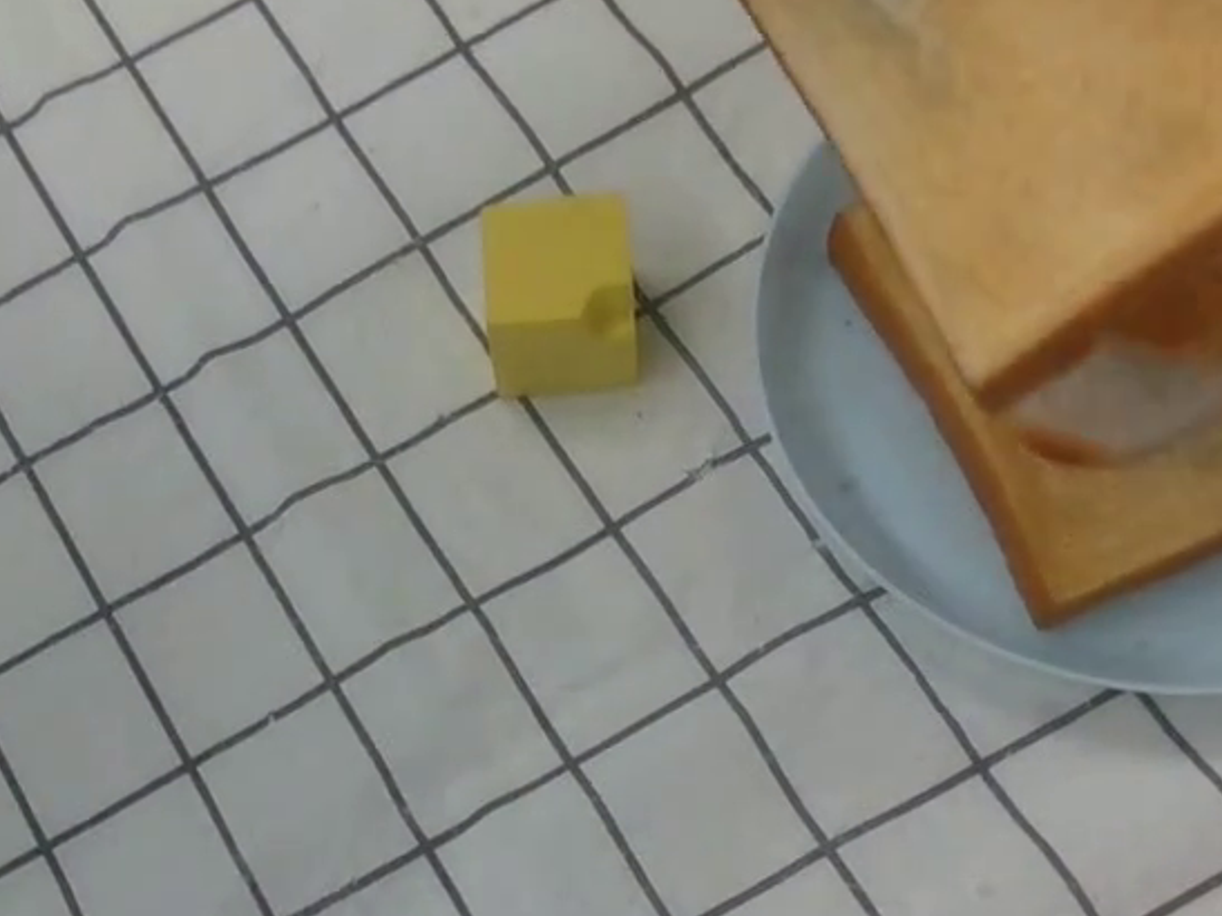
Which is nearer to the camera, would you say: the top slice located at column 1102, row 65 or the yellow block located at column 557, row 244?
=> The top slice is nearer the lens.
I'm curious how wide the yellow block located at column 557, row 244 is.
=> Somewhere near 35 millimeters.
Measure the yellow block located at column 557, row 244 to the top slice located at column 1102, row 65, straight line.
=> I get 132 millimeters.
